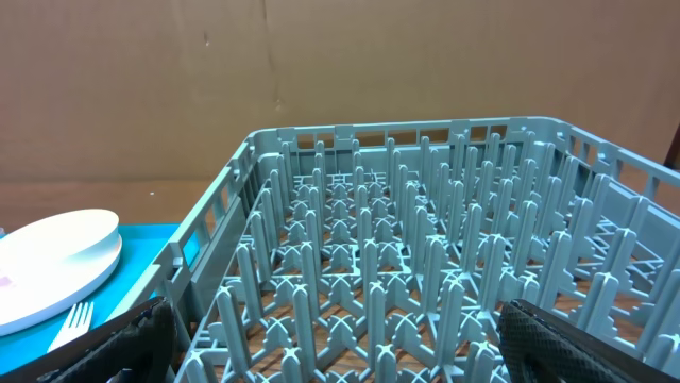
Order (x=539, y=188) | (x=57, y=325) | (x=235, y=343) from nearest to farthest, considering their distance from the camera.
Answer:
(x=235, y=343) → (x=57, y=325) → (x=539, y=188)

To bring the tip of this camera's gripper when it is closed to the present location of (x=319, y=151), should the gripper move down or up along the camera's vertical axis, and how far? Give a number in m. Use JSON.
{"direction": "up", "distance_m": 0.098}

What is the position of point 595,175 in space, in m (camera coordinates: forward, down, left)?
(0.437, -0.019, -0.331)

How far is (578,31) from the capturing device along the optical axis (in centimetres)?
50.9

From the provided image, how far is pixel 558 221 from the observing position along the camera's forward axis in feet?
1.445

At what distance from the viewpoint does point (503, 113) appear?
56.5 centimetres

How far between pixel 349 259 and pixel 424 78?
13.00 inches

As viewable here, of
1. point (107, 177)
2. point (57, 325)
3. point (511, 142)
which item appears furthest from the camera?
point (107, 177)

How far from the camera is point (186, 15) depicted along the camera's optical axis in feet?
1.743

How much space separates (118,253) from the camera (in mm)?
392

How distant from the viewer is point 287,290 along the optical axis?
33.1 cm

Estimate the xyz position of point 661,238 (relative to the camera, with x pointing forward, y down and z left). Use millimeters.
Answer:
(348, 50, -331)

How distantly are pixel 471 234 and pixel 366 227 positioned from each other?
13.7 centimetres

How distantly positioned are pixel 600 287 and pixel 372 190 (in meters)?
0.321

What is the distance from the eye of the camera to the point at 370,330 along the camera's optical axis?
0.808 feet

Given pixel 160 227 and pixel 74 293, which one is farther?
pixel 160 227

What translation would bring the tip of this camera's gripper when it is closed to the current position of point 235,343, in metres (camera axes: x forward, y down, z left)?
(0.153, 0.076, 0.073)

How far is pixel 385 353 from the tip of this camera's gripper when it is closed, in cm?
10.3

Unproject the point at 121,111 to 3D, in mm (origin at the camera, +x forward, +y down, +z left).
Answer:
(602, -139, 379)

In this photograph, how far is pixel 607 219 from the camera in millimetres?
417

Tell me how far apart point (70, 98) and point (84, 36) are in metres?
0.114

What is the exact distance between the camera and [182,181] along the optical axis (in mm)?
643

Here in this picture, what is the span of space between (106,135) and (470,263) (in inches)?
25.31

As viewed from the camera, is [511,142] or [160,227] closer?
[160,227]

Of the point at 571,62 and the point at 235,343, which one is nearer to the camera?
the point at 235,343

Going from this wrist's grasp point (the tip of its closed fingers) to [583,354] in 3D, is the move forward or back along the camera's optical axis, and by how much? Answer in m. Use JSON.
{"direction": "back", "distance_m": 0.030}

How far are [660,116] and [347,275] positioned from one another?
58.9 centimetres
